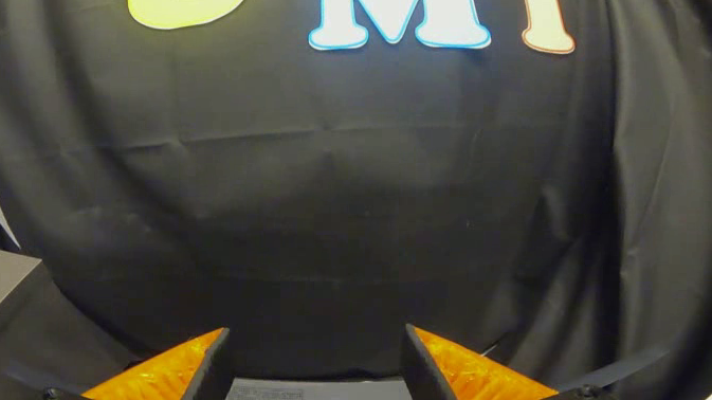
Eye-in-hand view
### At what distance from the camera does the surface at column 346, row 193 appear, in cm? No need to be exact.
71 centimetres

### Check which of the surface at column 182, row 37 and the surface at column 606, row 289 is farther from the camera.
The surface at column 606, row 289

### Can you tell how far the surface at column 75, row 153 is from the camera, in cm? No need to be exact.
59 centimetres

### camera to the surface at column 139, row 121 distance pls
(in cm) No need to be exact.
61 centimetres

